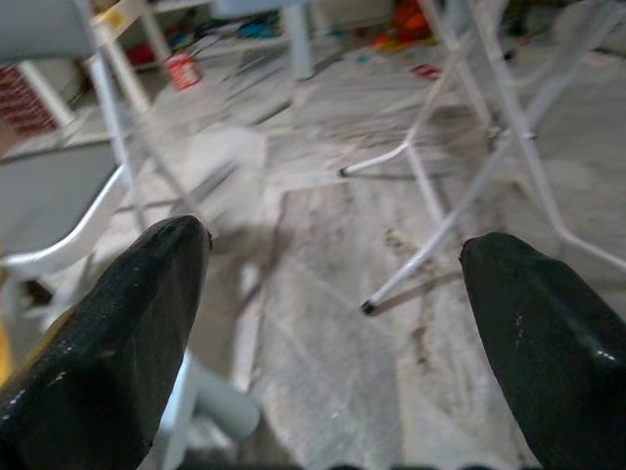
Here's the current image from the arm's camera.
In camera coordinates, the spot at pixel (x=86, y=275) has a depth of 118.5 centimetres.
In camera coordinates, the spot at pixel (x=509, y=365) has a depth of 7.9 centimetres.
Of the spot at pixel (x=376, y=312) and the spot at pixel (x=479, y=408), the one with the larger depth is the spot at pixel (x=376, y=312).
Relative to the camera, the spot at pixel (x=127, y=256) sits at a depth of 7.4 centimetres.
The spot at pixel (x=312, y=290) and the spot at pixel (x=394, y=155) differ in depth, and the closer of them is the spot at pixel (x=312, y=290).
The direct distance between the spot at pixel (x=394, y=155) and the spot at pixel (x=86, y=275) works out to 97.8 centimetres.
